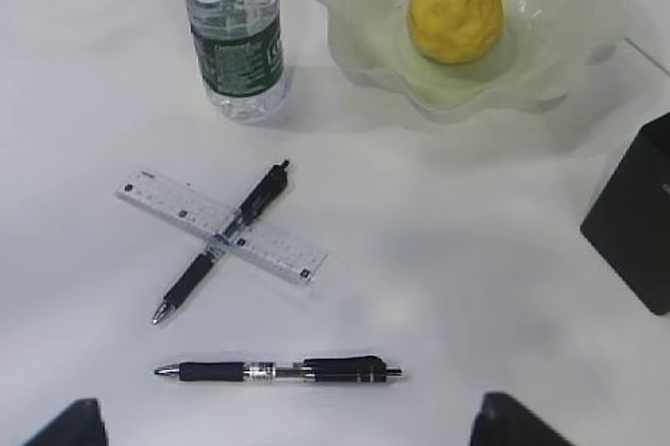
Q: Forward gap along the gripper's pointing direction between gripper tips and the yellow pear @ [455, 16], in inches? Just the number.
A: 16.2
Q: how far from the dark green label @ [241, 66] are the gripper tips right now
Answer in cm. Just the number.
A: 38.2
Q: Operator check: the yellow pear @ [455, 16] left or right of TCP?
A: right
